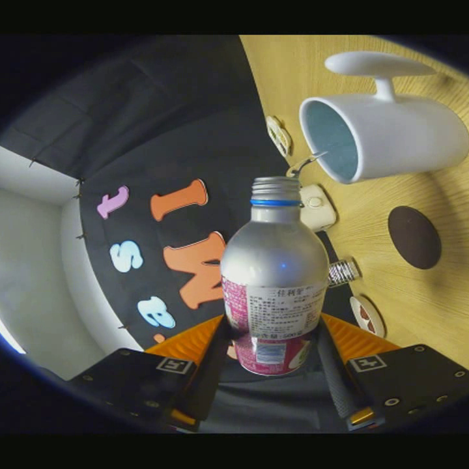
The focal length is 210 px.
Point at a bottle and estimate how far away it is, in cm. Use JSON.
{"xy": [275, 261], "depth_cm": 9.7}
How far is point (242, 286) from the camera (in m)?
0.101
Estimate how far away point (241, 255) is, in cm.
10.2
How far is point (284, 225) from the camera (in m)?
0.106
